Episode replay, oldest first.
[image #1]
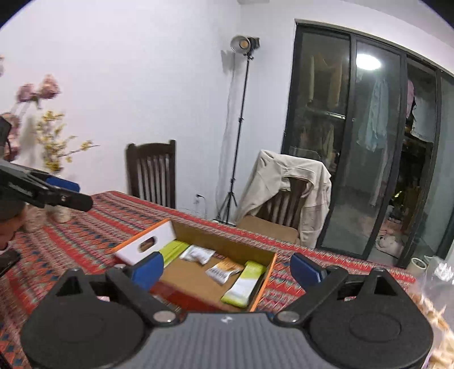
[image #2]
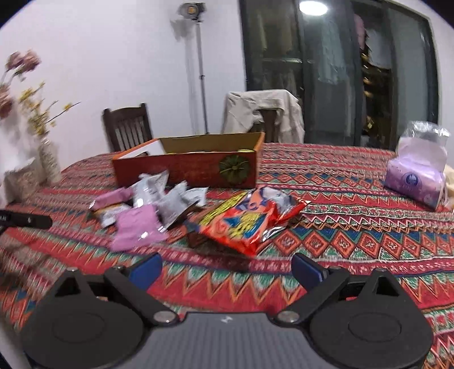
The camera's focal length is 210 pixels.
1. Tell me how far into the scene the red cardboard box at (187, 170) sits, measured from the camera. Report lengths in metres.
Approximately 0.39 m.
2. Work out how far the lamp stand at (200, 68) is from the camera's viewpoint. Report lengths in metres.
Approximately 1.63 m.
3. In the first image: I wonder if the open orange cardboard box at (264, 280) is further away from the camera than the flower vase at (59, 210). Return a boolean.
False
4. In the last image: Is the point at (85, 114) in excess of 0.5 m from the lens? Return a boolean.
True
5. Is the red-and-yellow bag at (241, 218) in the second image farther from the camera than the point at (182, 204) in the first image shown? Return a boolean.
False
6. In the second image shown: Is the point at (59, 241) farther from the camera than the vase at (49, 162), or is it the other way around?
The vase at (49, 162).
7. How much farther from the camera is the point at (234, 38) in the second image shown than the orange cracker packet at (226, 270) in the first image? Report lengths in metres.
1.05 m.
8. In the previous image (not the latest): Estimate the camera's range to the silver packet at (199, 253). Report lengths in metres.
Approximately 0.55 m.
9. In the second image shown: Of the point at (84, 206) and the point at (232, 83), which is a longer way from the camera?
The point at (232, 83).
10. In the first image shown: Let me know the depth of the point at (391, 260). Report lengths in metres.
Approximately 1.83 m.
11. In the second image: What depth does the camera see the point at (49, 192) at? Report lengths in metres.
Approximately 0.48 m.
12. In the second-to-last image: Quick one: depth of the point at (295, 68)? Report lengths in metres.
Approximately 1.62 m.
